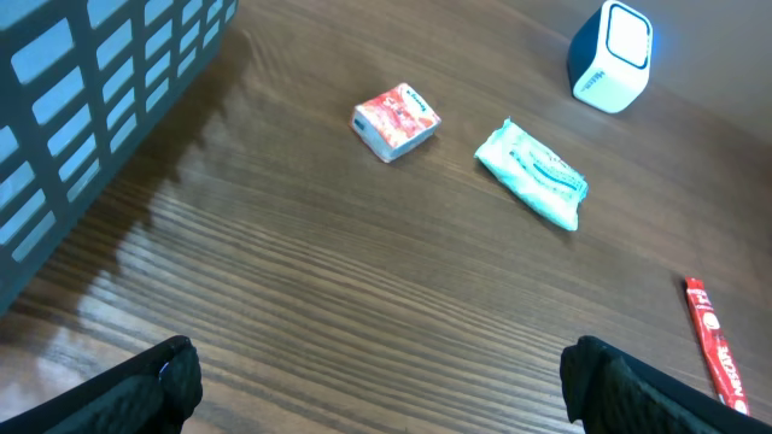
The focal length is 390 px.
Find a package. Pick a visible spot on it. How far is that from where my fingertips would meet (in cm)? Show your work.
Where the fingertips would meet: pixel (383, 356), depth ≈ 9.5 cm
Package: pixel (526, 166), depth ≈ 38.6 cm
Forward = object depth - fingertip depth = 38.6 - 9.5 = 29.1 cm
Right of the fingertips ≈ 13.8 cm
Down from the fingertips ≈ -8.4 cm
Distance = sqrt(forward^2 + right^2 + down^2) = sqrt(29.1^2 + 13.8^2 + (-8.4)^2) = 33.3 cm
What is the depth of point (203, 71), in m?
0.333
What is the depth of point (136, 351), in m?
0.224
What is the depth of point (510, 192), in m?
0.404
